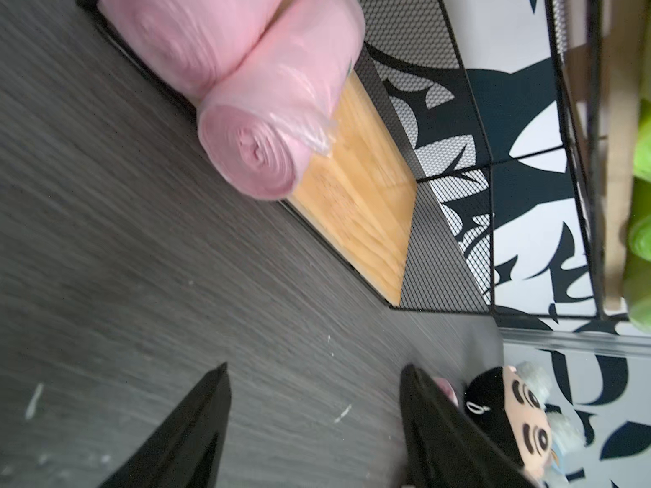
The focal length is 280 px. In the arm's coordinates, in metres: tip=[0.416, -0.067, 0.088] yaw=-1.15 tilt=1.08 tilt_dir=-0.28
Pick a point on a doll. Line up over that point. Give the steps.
Doll: pixel (518, 416)
Going straight down, the gripper lands at: (203, 363)
Offset right in the picture: about 0.434 m
Offset up in the picture: about -0.110 m
Picture right, in the arm's axes = (cos(yaw), sin(yaw)) = (cos(-1.15), sin(-1.15)) = (0.408, -0.913)
Picture up, in the arm's axes = (-sin(yaw), cos(yaw)) = (0.913, 0.408)
Move = offset right * picture right + offset up * picture up = 0.434 * (0.408, -0.913) + (-0.110) * (0.913, 0.408) = (0.077, -0.441) m
New position = tip + move = (0.416, -0.067) + (0.077, -0.441) = (0.493, -0.508) m
Distance to move = sqrt(0.077^2 + (-0.441)^2) = 0.448 m
Lined up already (within 0.02 m)? 0.448 >= 0.02, so no
